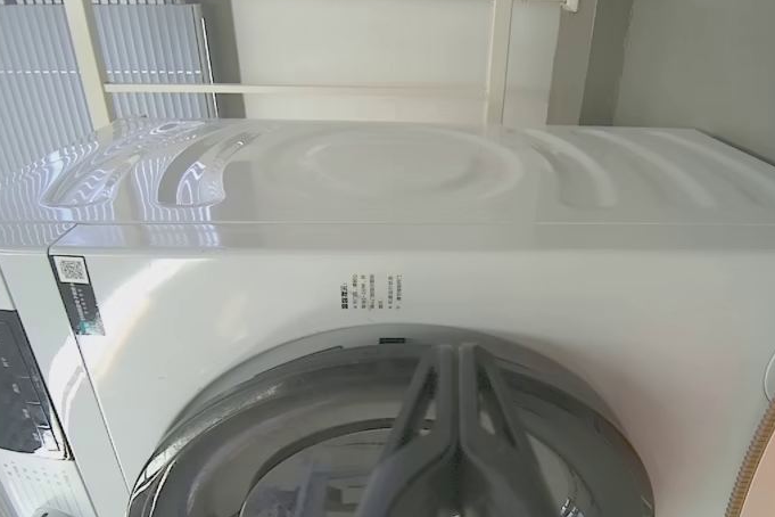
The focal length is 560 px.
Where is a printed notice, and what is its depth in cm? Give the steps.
Pixel: (372, 293)
Opposite edges: (339, 292), (403, 292)
Size in pixels = 403 - 339 = 64 px
Actual size ≈ 4.7 cm
Depth = focal length × actual size / size in pixels = 560 × 4.7 / 64 = 41.1 cm
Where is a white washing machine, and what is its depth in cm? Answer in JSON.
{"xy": [190, 293], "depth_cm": 40.8}
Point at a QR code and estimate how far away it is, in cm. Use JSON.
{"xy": [68, 264], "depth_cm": 38.6}
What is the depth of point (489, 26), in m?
1.129
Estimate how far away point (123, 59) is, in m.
1.069
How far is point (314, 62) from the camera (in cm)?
112.8
